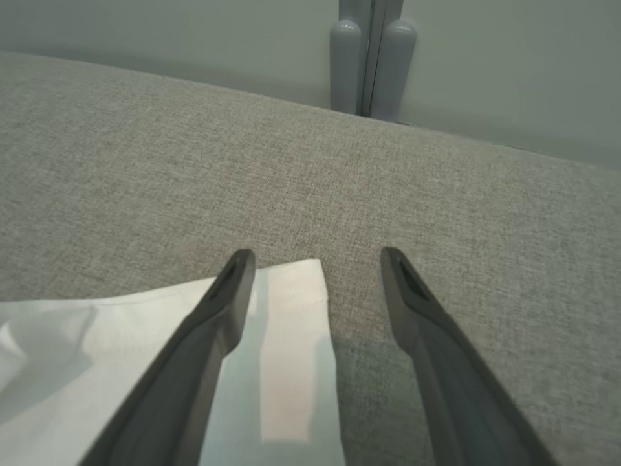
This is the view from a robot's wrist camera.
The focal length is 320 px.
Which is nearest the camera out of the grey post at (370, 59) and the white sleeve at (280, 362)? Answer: The white sleeve
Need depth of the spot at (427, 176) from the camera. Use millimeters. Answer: 137 mm
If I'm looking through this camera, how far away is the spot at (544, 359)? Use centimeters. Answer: 10.0 cm
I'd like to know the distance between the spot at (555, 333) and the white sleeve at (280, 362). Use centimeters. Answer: 9.0 cm
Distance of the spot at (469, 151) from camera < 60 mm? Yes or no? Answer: No
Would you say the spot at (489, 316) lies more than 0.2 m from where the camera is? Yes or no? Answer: No
